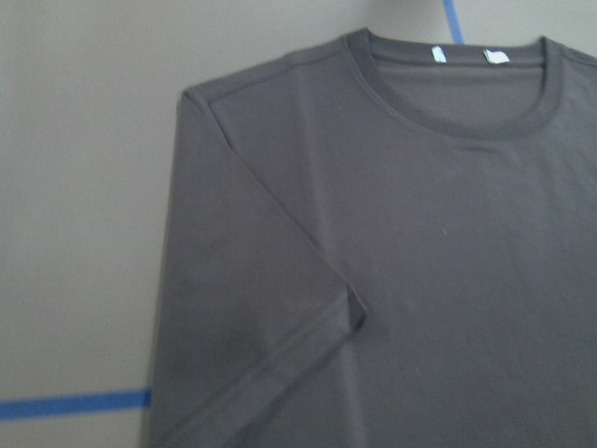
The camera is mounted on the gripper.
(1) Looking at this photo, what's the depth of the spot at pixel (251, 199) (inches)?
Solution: The spot at pixel (251, 199) sits about 11.5 inches away.
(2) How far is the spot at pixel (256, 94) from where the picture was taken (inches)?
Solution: Roughly 12.9 inches.
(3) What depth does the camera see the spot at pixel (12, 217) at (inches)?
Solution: Roughly 10.4 inches.
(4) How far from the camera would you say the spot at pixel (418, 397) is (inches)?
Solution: The spot at pixel (418, 397) sits about 10.2 inches away.
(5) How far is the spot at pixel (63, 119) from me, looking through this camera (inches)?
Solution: It's about 11.6 inches away.
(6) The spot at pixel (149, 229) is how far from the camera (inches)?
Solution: About 10.8 inches.
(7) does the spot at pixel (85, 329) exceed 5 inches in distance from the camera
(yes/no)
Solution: yes
